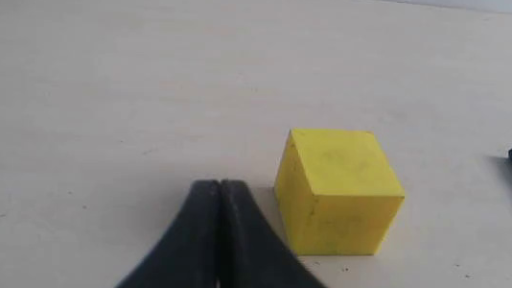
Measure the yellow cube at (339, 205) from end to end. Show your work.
True size ≈ 8.2 cm
Opposite edges: (339, 130), (339, 255)
Size in pixels = 255 - 130 = 125 px
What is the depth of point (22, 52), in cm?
45.7
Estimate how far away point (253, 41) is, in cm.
52.8
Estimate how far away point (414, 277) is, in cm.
30.5
